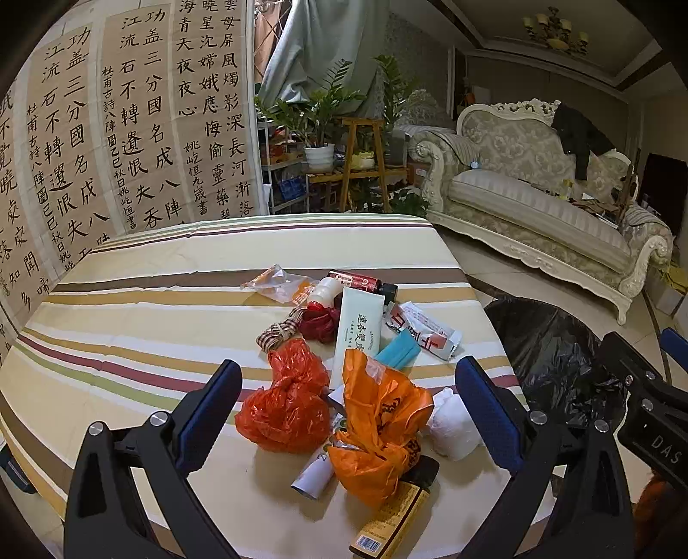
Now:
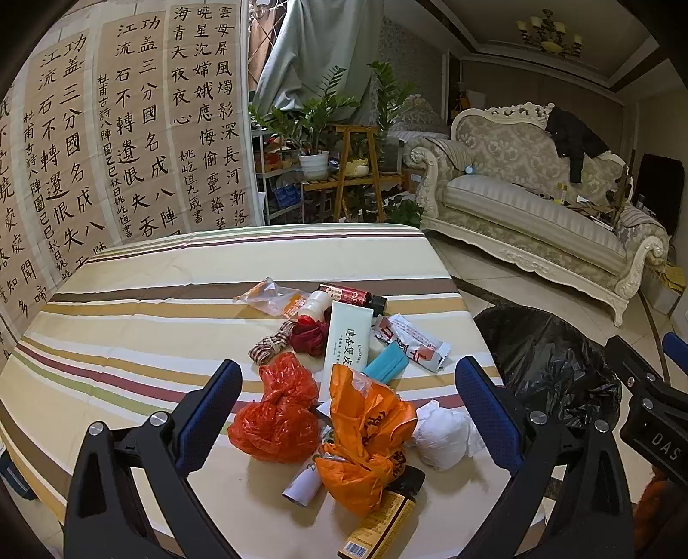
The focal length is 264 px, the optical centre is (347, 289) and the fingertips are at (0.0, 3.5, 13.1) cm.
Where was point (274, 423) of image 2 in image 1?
[284, 410]
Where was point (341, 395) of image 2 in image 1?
[355, 381]
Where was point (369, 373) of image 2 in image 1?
[381, 360]
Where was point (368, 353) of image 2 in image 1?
[379, 340]
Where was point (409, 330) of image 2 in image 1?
[420, 317]
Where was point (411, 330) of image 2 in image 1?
[422, 317]
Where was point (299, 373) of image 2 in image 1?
[309, 359]
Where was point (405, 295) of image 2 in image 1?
[416, 284]
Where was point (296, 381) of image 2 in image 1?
[307, 367]
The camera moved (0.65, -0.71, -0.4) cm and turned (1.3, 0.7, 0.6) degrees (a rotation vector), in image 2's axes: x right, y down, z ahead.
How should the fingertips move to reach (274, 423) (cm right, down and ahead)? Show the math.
Same point in image 1: (284, 410)
Lens distortion: too large to triangulate
Estimated depth ≈ 13.3 cm
Right of the camera ≈ -4.2 cm
Down from the camera ≈ 7.7 cm
From the fingertips = (right, down, depth) - fingertips = (-4.2, 7.7, 13.3) - (0.0, 3.5, 13.1) = (-4.2, 4.2, 0.2) cm
Would the fingertips close on that exact spot? no
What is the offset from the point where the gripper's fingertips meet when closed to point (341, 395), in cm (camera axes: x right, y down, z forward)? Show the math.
Same point in image 1: (355, 381)
Lens distortion: small
With the camera's turn undone = (355, 381) rotated by (-1.3, -0.7, -0.6) degrees = (353, 388)
Shift in x = 353 - 341 = 12 px
Pixels from centre = 353 - 347 = 6 px
Depth = (focal length × move right - pixels from centre × move ahead) / shift = (264 × 0.65 - 6 × (-0.4)) / 12 = (171.6 - (-2.4)) / 12 = 174 / 12 = 14.5 cm
Right of the camera ≈ -0.4 cm
Down from the camera ≈ 6.2 cm
From the fingertips = (right, down, depth) - fingertips = (-0.4, 6.2, 14.5) - (0.0, 3.5, 13.1) = (-0.4, 2.7, 1.4) cm
Would the fingertips close on that exact spot? no
